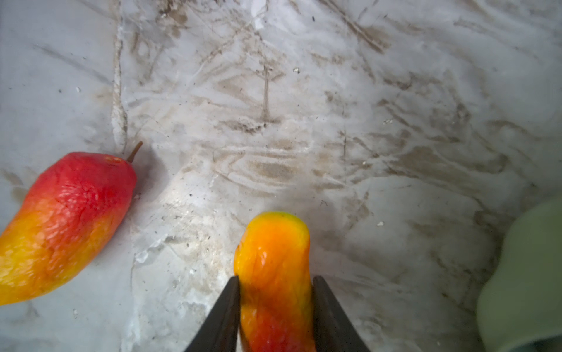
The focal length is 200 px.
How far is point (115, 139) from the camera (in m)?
0.127
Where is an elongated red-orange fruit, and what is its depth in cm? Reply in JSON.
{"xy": [272, 272], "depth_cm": 8.3}
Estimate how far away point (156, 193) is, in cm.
12.5
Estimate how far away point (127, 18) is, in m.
0.127
